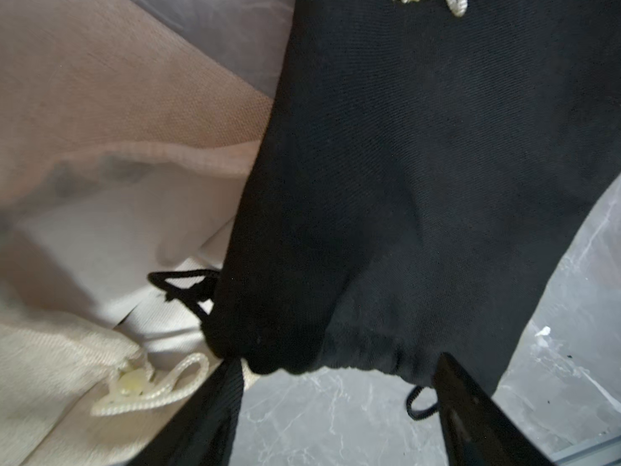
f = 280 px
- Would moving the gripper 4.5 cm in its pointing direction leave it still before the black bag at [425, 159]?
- yes
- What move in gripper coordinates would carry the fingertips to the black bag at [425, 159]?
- right: 4.1 cm, up: 4.6 cm, forward: 7.1 cm
